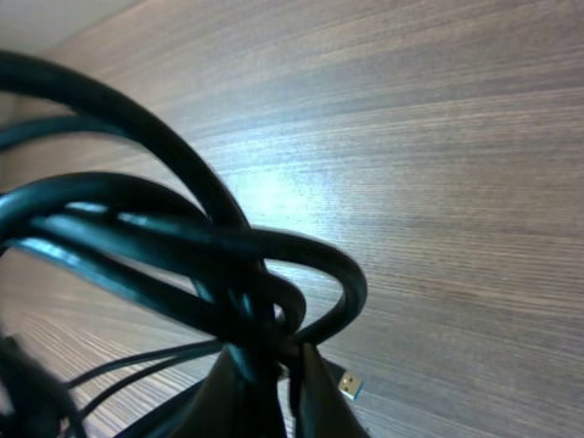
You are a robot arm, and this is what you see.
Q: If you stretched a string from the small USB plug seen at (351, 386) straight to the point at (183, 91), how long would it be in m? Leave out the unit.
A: 0.396
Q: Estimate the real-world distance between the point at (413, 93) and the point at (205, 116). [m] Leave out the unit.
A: 0.249
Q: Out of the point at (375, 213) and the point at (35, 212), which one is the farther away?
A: point at (375, 213)
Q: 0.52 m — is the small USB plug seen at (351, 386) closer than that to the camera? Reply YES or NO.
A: YES
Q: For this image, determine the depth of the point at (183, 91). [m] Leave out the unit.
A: 0.500
